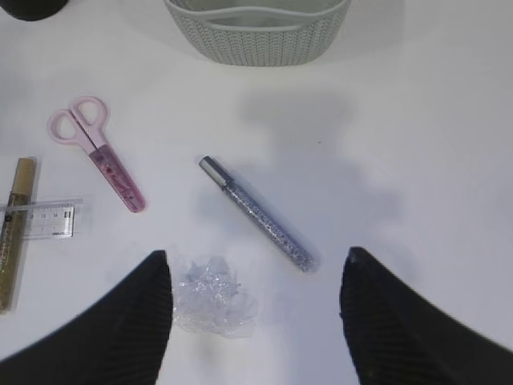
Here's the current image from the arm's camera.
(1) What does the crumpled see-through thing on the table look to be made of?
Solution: It looks like thin, clear plastic.
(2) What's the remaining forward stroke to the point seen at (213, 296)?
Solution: Estimated 15.3 centimeters.
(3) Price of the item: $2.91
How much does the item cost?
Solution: $2.91
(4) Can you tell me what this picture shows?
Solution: A pair of pink-handled scissors, a dark grey pen-like object, a crumpled clear piece of plastic and a few other items lie on a white surface, with a grey basket at the top and dark gripper fingers at the bottom.
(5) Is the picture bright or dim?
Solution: Fairly bright, with soft shadows
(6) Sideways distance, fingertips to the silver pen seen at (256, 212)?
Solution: Something like 0.5 centimeters right.
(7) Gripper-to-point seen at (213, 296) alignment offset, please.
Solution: The move is 3.1 centimeters left and 14.7 centimeters down.
